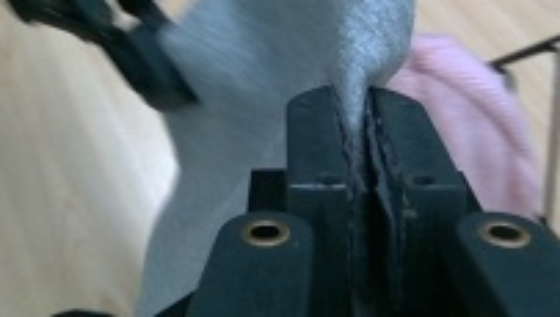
Query: Ranking pixel [59, 210] and pixel [473, 42] by distance from the camera, which comes out farther?
Result: pixel [473, 42]
Query: Give me the depth of pixel [415, 164]. Use m. Round it. Digits only.
Result: 0.08
Query: Estimate the camera's range to pixel [191, 106]. Use m. Round it. Digits only.
Result: 0.23
Query: How much farther off is pixel [486, 197] than pixel [412, 238] in m? Round it. Digits only.
Result: 0.17
Query: Quick one: depth of pixel [520, 17] in m? Round it. Digits only.
Result: 0.53
